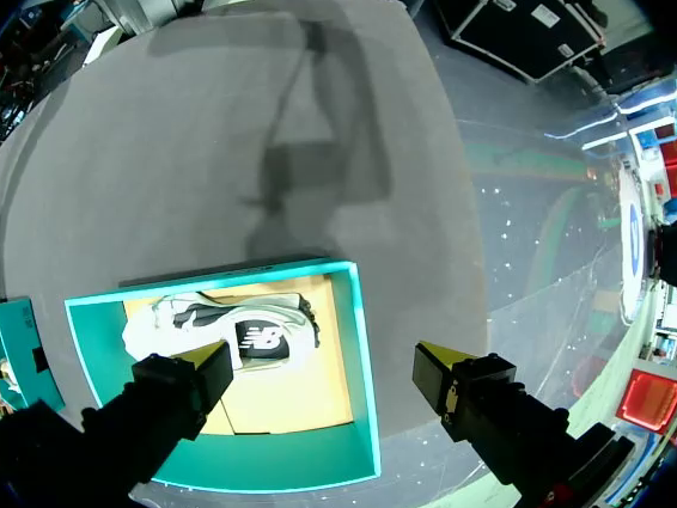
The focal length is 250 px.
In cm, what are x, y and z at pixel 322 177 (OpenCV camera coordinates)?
(-2.4, -11.4, 36.5)

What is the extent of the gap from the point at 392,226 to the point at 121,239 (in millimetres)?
455

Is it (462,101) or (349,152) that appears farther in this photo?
(462,101)

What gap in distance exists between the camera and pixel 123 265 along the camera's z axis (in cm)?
31.1

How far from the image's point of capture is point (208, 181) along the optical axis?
337mm

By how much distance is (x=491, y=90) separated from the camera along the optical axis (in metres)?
1.279

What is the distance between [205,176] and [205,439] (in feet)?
1.468

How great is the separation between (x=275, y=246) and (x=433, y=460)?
141.7 centimetres

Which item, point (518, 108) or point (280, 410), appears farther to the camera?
point (518, 108)

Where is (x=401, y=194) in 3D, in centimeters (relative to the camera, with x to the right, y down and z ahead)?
(9.9, -9.5, 38.6)

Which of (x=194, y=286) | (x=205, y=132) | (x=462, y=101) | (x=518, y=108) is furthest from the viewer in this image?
(x=518, y=108)

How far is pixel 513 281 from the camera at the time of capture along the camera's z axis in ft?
4.192

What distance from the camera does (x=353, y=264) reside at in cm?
23.1

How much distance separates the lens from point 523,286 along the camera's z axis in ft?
4.258

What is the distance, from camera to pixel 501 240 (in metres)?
1.255

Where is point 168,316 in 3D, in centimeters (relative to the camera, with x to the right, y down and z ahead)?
(-21.7, 7.9, 26.3)

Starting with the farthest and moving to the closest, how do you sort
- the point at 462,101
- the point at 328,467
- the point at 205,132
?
1. the point at 462,101
2. the point at 205,132
3. the point at 328,467

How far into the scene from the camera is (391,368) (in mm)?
386

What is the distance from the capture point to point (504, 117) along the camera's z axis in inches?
50.69

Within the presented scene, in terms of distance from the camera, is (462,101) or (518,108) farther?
(518,108)

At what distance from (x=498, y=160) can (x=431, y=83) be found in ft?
3.921

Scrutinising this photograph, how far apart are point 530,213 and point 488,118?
676mm

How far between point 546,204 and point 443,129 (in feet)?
5.335
